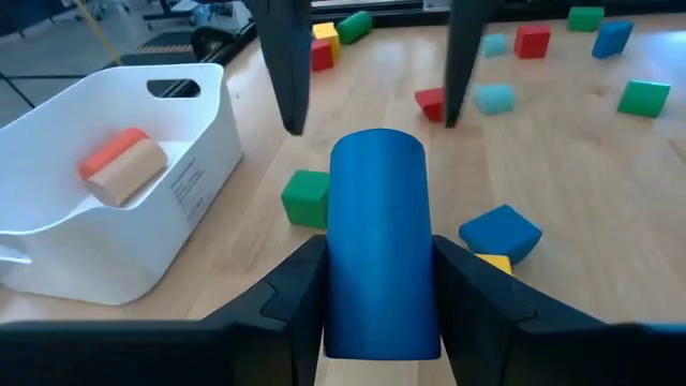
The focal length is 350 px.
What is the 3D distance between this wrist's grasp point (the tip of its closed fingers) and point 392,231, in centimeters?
2.2

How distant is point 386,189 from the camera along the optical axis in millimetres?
95

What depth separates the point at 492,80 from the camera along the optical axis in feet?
1.270

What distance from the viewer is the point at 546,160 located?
28.1cm

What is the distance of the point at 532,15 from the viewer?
0.499m

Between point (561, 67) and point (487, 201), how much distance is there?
0.806 ft

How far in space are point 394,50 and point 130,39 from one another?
4.045m

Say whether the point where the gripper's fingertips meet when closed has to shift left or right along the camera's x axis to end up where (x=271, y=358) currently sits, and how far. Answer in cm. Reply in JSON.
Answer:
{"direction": "left", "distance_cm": 2.1}

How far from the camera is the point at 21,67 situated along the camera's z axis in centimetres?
326.8

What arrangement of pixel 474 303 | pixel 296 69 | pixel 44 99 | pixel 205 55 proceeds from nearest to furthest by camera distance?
pixel 474 303
pixel 296 69
pixel 205 55
pixel 44 99

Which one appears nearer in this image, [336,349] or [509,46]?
[336,349]

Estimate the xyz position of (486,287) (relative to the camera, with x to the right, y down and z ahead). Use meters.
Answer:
(0.029, 0.019, 0.071)

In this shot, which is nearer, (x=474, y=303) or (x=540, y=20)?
(x=474, y=303)

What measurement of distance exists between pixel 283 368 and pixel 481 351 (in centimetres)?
4.1

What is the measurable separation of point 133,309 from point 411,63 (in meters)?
0.396

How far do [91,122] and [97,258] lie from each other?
7.19 inches

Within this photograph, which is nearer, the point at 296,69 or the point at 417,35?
the point at 296,69

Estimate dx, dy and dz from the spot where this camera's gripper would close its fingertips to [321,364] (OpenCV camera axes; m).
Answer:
(-0.023, 0.070, 0.075)

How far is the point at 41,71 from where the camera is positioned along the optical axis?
3128mm

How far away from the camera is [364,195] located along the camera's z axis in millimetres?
96

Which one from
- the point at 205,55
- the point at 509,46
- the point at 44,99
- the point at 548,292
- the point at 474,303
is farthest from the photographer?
the point at 44,99

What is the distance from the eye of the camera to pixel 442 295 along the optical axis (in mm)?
91

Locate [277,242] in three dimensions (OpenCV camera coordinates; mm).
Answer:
(-49, 33, 250)

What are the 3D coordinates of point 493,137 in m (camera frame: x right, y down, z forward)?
(0.133, -0.053, 0.311)

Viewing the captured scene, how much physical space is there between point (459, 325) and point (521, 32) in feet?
1.430

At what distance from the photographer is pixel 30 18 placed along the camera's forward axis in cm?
402.2

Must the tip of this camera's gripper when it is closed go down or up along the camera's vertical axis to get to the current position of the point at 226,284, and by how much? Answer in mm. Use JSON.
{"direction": "down", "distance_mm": 39}
